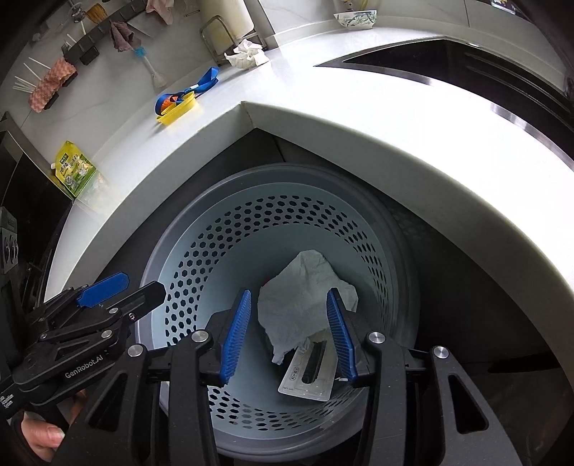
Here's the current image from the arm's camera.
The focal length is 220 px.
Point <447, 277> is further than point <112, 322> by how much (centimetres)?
2.5 cm.
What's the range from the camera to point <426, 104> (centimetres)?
9.7 cm.
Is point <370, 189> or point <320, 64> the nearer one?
Point <370, 189>.
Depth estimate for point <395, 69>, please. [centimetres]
13.7 cm.
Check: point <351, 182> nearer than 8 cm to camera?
No.
